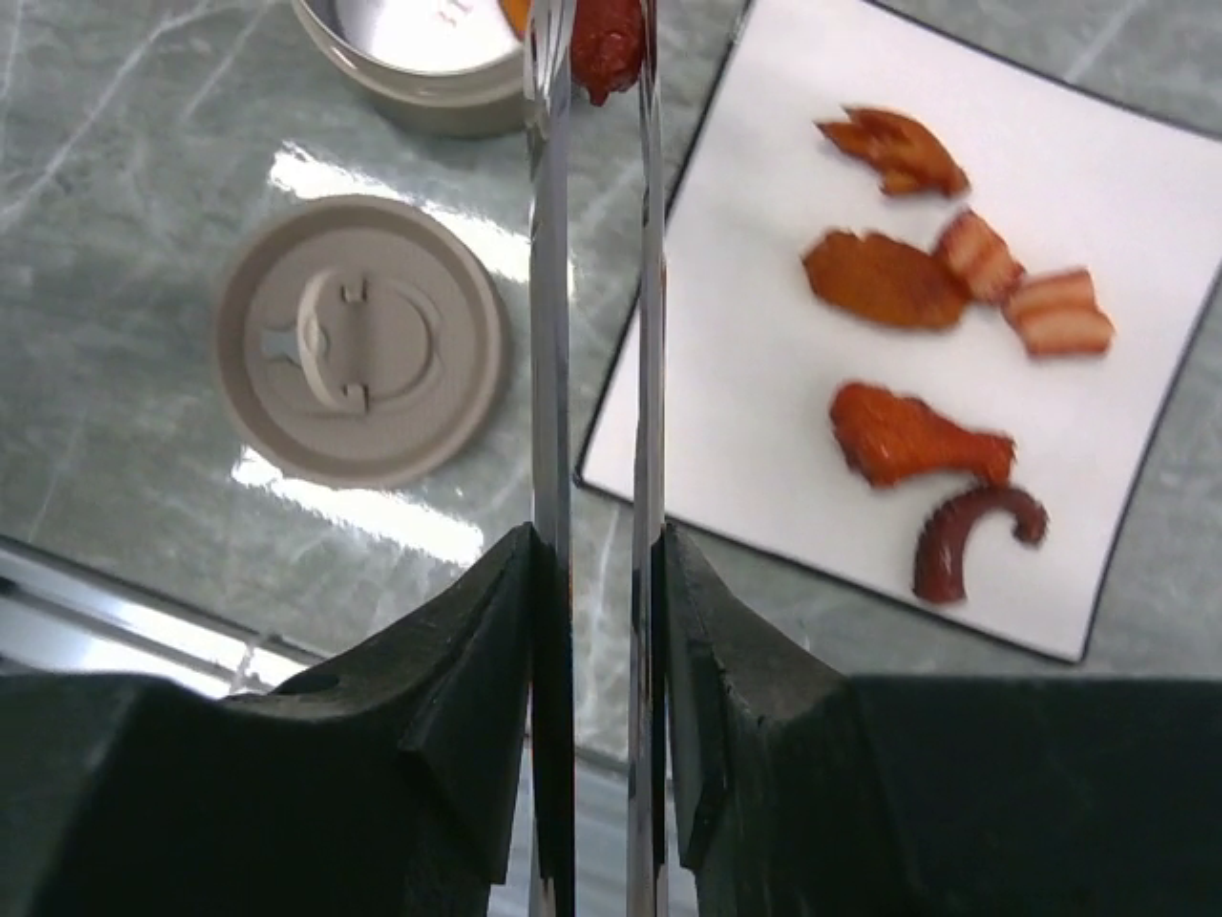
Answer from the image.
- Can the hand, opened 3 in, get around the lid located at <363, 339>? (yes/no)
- No
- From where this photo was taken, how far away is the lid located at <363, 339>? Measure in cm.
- 29.0 cm
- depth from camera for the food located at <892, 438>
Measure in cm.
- 27.6 cm
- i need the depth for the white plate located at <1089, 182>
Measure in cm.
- 29.5 cm
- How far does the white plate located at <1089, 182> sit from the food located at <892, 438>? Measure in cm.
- 13.5 cm
